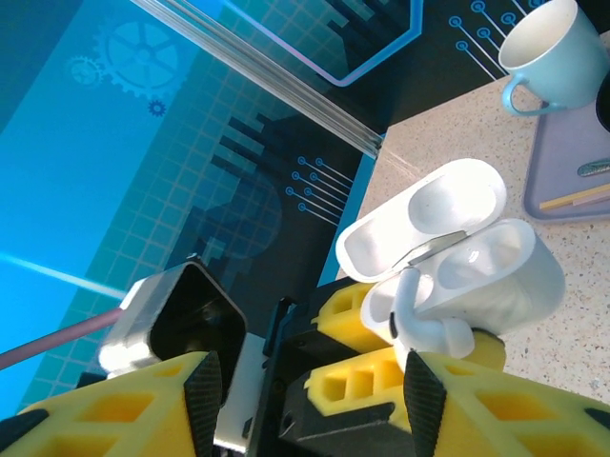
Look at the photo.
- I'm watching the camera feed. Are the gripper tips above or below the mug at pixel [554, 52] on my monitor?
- Below.
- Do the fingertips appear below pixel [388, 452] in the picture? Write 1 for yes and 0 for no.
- 0.
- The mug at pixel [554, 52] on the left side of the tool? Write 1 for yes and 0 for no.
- 0
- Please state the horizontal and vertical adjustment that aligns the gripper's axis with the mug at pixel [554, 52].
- Right by 24.9 centimetres / up by 7.0 centimetres.
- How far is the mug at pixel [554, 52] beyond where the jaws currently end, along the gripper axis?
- 35.1 centimetres.
